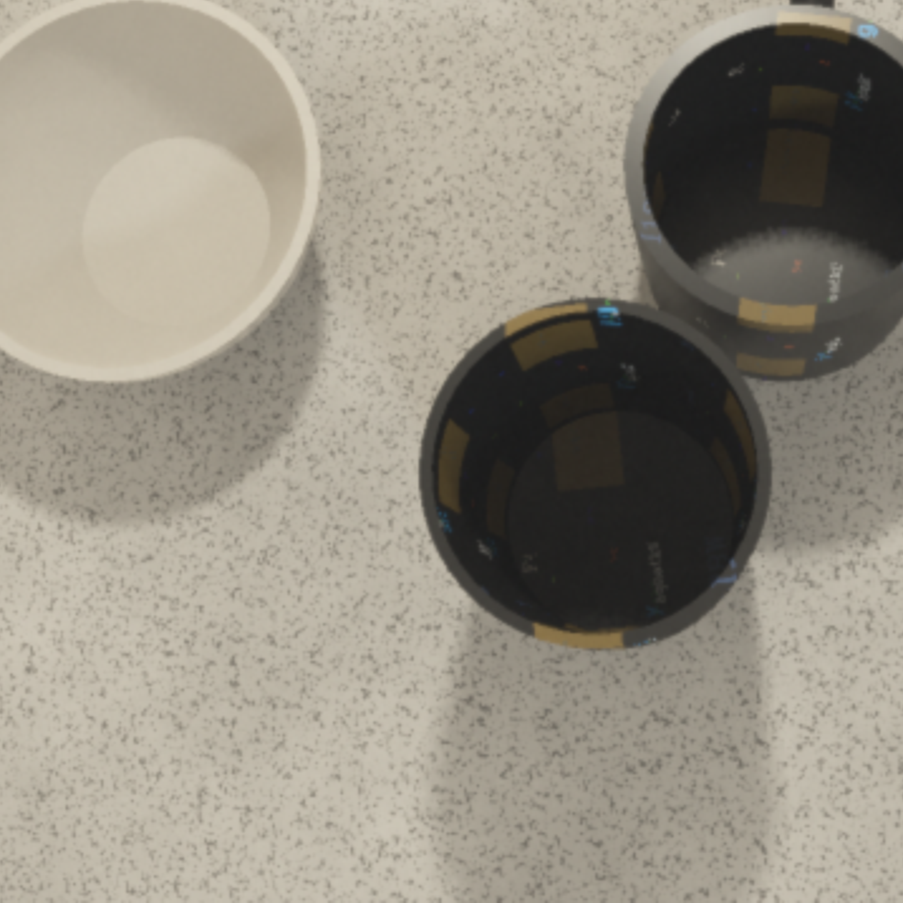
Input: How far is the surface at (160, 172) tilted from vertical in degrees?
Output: 90
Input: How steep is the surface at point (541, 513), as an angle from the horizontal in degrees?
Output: 0
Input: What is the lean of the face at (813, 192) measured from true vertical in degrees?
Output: 90
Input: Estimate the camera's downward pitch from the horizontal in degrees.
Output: 78
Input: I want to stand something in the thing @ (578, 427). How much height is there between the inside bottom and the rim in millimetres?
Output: 94
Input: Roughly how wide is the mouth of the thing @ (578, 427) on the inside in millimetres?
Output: 62
